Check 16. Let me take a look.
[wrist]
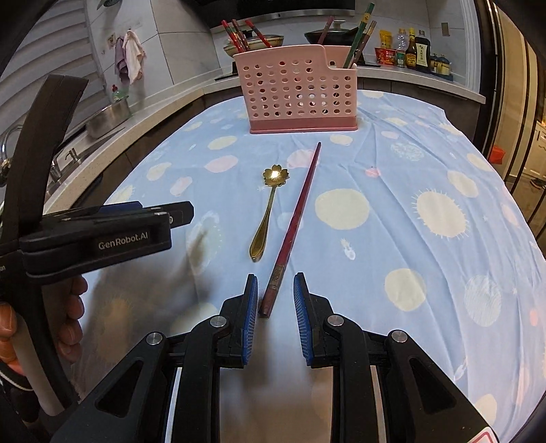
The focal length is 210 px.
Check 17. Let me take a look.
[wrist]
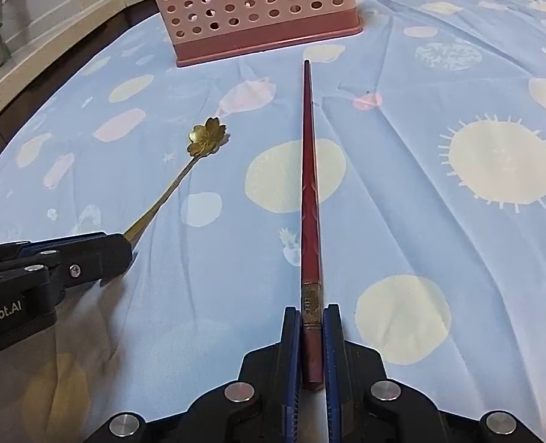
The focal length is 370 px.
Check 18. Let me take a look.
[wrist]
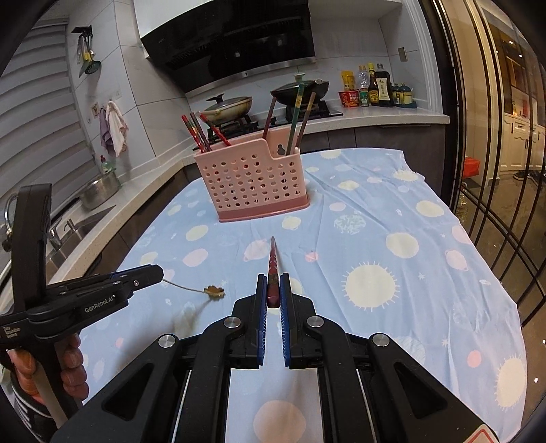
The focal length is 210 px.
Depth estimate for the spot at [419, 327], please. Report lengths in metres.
0.163 m
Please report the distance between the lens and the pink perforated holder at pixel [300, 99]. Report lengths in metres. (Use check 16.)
0.280 m
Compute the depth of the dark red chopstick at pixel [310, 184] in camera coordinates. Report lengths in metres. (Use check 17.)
0.172 m
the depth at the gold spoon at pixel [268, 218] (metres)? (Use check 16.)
0.194 m
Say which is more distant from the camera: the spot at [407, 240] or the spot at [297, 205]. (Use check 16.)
the spot at [297, 205]
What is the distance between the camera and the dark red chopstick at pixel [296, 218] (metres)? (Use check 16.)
0.187 m
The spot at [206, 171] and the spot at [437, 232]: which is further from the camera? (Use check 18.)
the spot at [206, 171]
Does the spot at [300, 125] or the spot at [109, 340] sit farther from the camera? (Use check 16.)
the spot at [300, 125]
